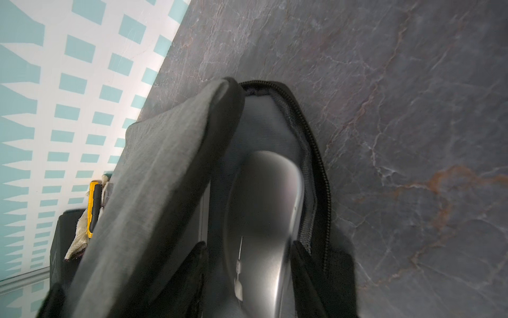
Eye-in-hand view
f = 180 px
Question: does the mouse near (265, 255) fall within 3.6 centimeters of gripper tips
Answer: Yes

